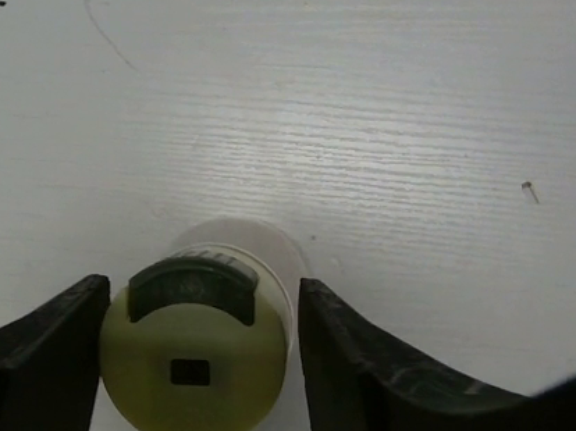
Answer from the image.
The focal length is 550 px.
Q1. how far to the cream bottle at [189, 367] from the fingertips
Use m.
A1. 0.027 m.

